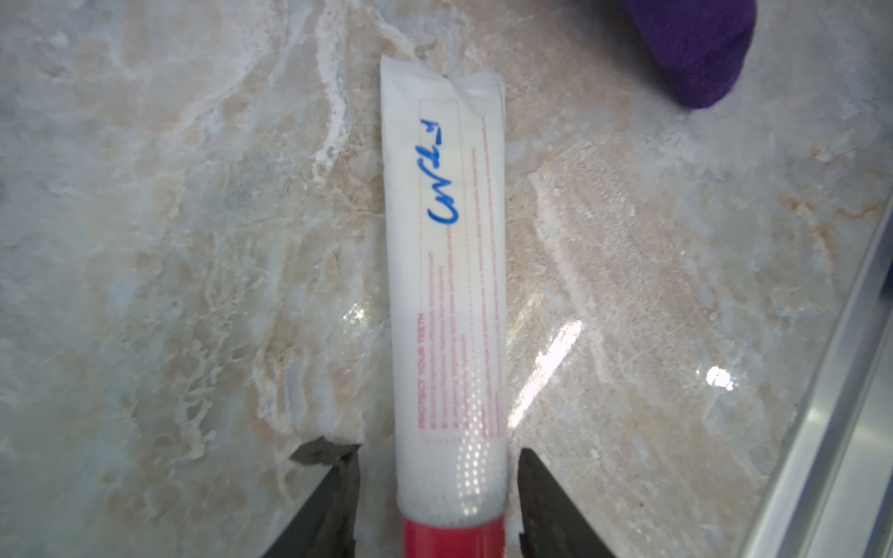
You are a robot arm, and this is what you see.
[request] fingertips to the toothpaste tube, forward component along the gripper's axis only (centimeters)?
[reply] 2.3 centimeters
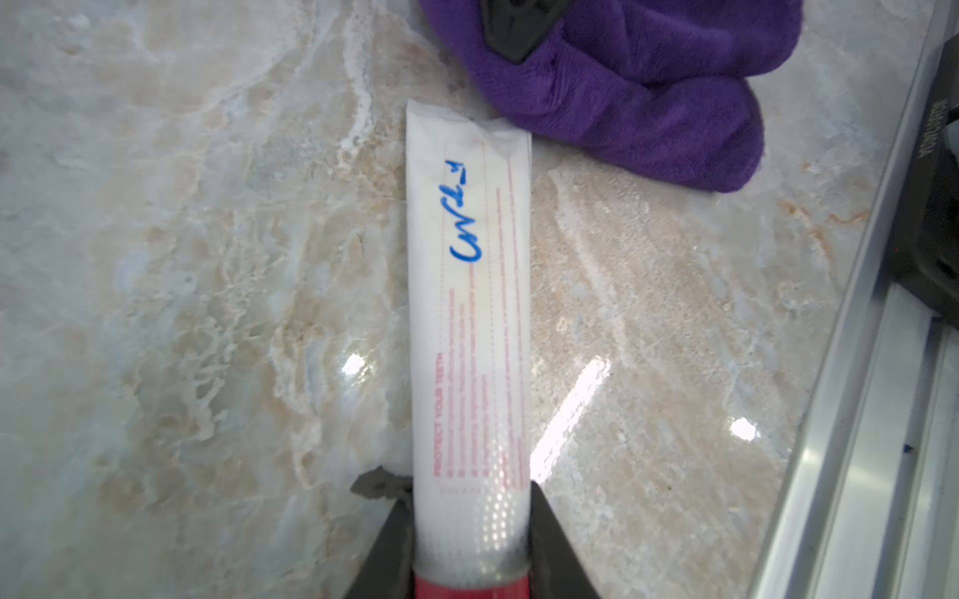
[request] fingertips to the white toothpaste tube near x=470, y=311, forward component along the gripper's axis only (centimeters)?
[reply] 2.3 centimeters
